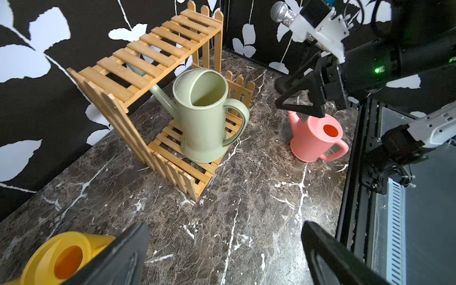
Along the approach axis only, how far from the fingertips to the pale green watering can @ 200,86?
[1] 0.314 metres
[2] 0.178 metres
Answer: [1]
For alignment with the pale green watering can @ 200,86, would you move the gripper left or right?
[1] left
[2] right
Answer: [1]
